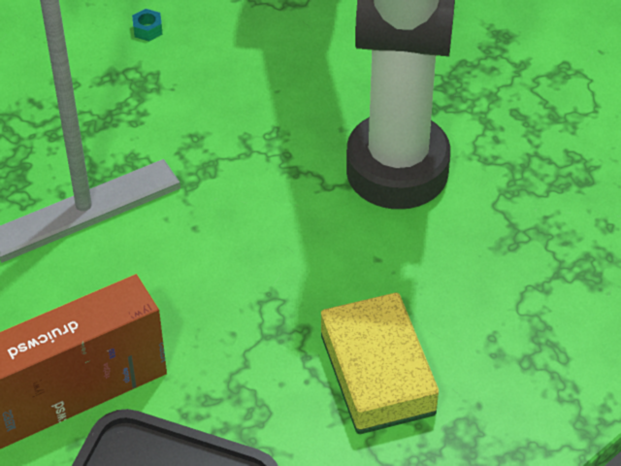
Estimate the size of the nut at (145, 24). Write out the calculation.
True size ≈ 2.5 cm
Endpoints: (133, 26), (161, 23)
Size in pixels = √((161 − 133)² + (26 − 23)²) = 28 px
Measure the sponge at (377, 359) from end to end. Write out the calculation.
True size ≈ 10.0 cm
Endpoints: (357, 302), (401, 423)
Size in pixels = √((401 − 357)² + (423 − 302)²) = 129 px
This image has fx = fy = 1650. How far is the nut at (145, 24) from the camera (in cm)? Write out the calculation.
Depth = focal length × true size / size in pixels = 1650 × 2.5 / 28 = 147.3 cm
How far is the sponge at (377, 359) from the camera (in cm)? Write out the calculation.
Depth = focal length × true size / size in pixels = 1650 × 10.0 / 129 = 127.9 cm
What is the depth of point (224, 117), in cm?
142.6
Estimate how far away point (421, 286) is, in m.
1.308
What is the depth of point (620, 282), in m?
1.310
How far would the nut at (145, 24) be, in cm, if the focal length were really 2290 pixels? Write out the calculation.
Depth = focal length × true size / size in pixels = 2290 × 2.5 / 28 = 204.5 cm
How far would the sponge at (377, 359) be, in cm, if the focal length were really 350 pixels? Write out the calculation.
Depth = focal length × true size / size in pixels = 350 × 10.0 / 129 = 27.1 cm
